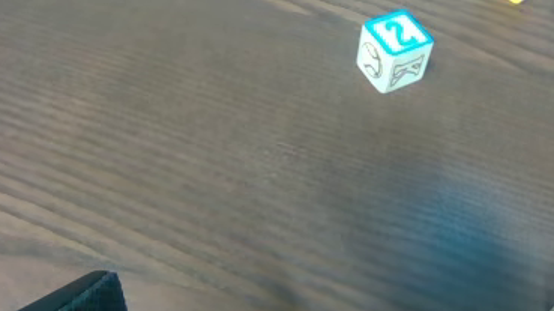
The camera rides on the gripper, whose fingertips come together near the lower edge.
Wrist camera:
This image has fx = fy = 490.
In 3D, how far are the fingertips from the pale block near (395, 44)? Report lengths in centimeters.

18 cm.

